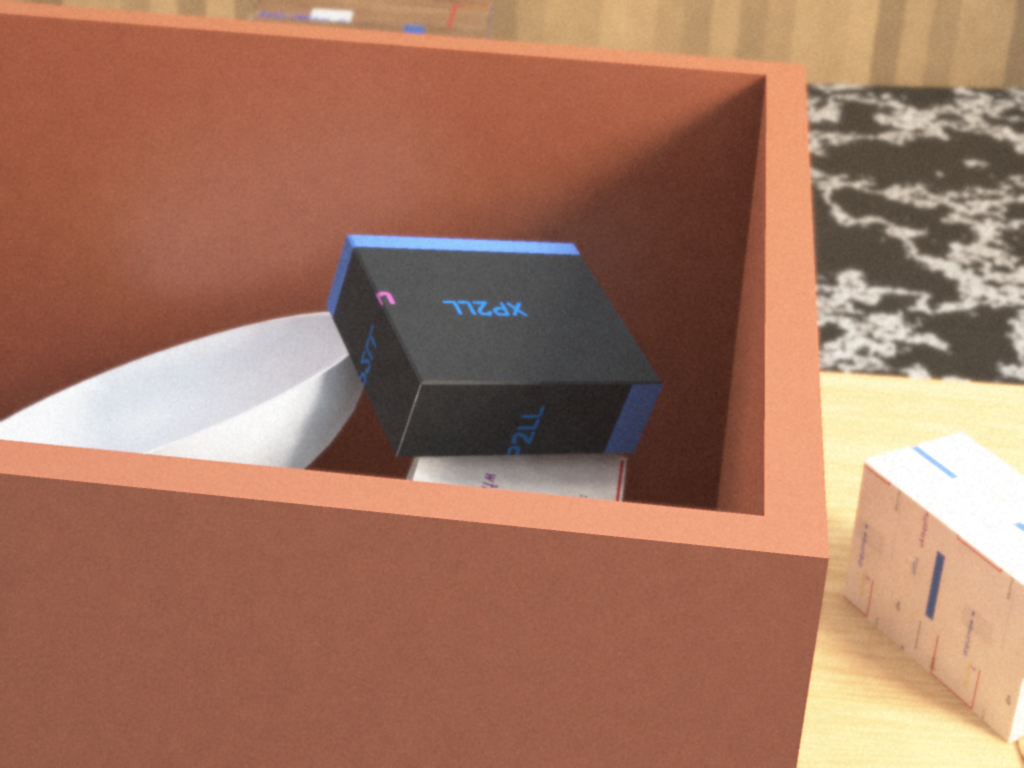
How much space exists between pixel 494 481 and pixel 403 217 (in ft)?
0.49

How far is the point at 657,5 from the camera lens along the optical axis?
3.11 meters

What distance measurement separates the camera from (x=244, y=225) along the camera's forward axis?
0.68 metres

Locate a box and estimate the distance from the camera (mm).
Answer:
(489, 348), 550 mm

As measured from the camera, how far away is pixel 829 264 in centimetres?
256.5

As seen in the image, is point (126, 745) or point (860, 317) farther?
point (860, 317)

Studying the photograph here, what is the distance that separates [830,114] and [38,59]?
2540mm

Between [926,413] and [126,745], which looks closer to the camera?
[126,745]

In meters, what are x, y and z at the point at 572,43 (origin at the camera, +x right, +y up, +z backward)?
(0.104, 0.584, -3.139)

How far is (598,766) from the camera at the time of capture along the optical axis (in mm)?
410

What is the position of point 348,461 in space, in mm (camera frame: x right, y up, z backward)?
(-65, -31, -722)

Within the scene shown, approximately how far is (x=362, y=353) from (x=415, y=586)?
185 millimetres

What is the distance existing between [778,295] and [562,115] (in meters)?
0.18

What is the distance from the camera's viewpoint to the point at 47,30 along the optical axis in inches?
25.52

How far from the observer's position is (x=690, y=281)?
66.5cm

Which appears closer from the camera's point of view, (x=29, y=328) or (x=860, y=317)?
(x=29, y=328)

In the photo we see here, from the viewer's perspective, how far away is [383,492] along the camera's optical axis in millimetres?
390

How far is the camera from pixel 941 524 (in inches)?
26.38
